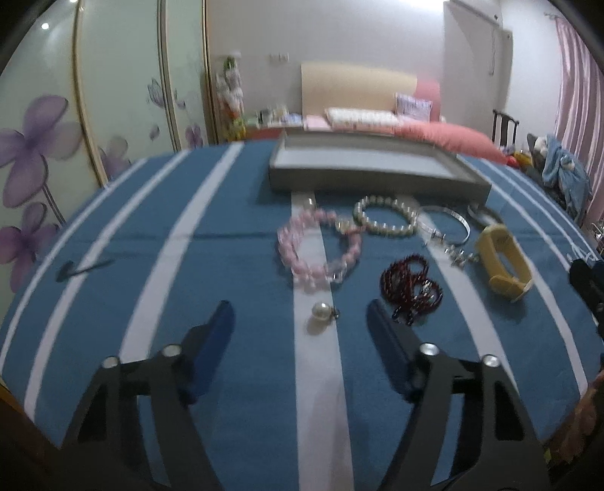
more remote of the pearl pendant at x=320, y=314 and the spot at pixel x=347, y=119	the spot at pixel x=347, y=119
the spot at pixel x=156, y=218 camera depth	25.0 cm
deeper of the spot at pixel x=369, y=235 and the empty grey tray at x=378, y=181	the empty grey tray at x=378, y=181
camera depth of the spot at pixel x=352, y=352	13.2 cm
farther of the spot at pixel x=155, y=263 and the spot at pixel x=378, y=153	the spot at pixel x=378, y=153
